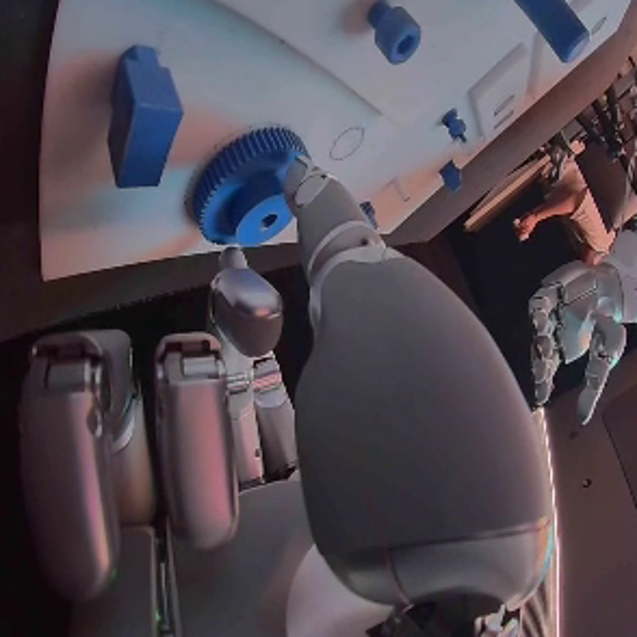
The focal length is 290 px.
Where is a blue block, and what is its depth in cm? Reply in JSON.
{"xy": [148, 111], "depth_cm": 5.2}
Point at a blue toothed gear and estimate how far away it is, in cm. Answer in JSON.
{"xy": [237, 198], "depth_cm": 12.1}
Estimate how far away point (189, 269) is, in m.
0.185
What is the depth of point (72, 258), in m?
0.103
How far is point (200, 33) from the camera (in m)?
0.065
